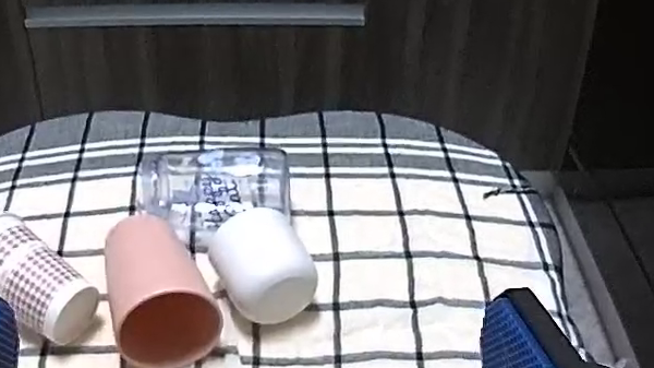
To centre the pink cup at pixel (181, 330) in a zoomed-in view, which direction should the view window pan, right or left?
left

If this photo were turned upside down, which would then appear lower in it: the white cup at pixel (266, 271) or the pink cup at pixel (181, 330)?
the white cup

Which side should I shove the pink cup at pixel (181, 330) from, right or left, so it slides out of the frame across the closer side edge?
right

